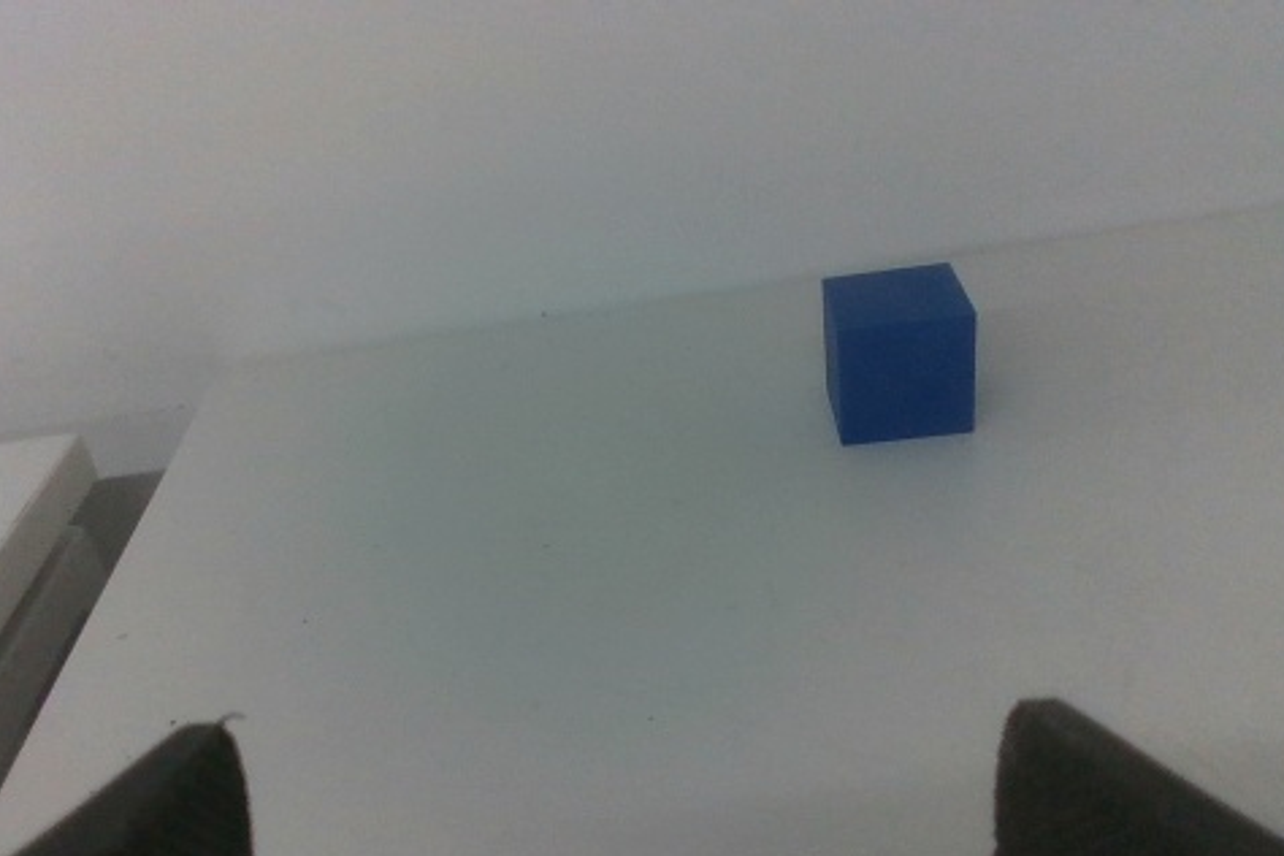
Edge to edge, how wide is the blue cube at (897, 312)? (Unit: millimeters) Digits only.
51

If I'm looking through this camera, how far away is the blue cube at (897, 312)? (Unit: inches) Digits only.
17.5

